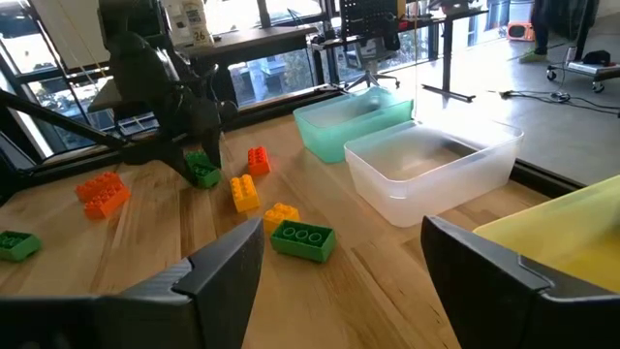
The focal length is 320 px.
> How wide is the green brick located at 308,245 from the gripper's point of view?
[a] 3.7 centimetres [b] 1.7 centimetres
a
